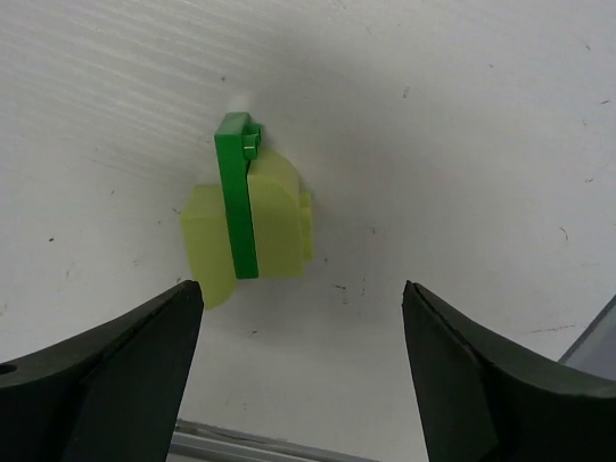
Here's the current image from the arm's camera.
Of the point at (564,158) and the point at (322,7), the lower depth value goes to the point at (322,7).
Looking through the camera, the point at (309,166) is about 20 cm away.
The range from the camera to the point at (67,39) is 17 cm.
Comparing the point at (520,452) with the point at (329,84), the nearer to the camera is the point at (520,452).
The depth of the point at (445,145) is 20 cm.
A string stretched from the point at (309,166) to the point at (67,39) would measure 11 cm.
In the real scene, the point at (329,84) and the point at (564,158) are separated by 11 cm, point to point.
